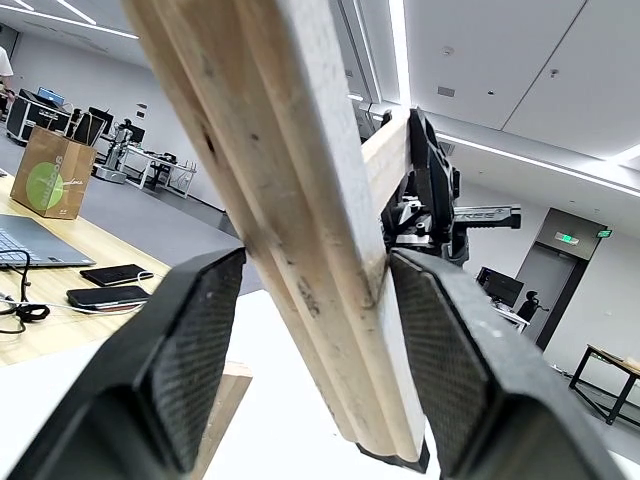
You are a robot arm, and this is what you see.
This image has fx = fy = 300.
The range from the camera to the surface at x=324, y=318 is 96 millimetres.
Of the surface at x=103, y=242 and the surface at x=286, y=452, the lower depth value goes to the surface at x=286, y=452.
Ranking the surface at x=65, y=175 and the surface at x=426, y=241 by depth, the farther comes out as the surface at x=65, y=175.
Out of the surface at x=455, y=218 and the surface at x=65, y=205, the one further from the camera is the surface at x=65, y=205.
